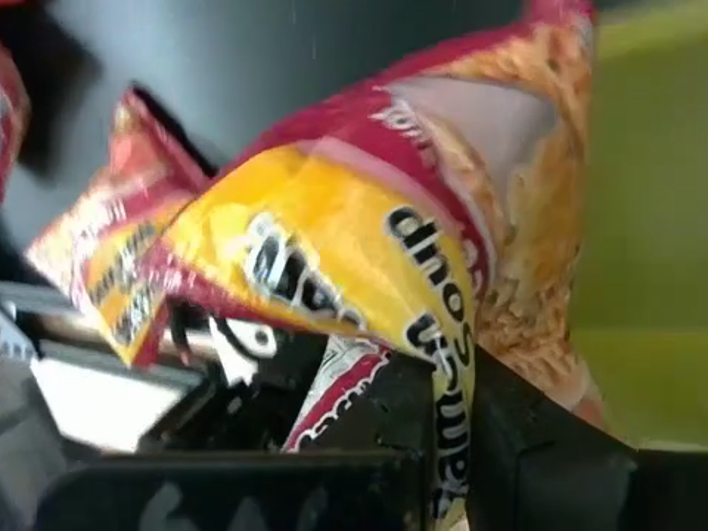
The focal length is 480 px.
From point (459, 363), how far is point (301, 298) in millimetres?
29

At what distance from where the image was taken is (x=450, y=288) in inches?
3.24

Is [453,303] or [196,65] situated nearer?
[453,303]

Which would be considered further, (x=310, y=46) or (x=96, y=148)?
(x=96, y=148)

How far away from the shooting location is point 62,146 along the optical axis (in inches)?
13.12

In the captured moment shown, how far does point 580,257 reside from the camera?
198 millimetres

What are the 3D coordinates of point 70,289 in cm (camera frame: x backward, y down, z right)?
(-30.4, 1.5, -17.1)

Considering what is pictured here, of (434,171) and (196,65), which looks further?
(196,65)

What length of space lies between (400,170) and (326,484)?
6.4 centimetres

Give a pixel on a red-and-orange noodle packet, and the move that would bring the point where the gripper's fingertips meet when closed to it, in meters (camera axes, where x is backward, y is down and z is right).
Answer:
(406, 252), offset (0.026, -0.022, -0.010)

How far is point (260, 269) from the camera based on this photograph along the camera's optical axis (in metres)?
0.088

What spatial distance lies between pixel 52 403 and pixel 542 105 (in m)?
0.508

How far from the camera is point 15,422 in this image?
2.609 m

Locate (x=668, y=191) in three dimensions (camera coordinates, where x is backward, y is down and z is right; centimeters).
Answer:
(-17.4, -2.9, 12.1)

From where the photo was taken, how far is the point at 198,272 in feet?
0.309

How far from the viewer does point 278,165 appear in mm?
94

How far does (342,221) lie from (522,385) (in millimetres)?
41

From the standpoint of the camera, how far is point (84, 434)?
464mm
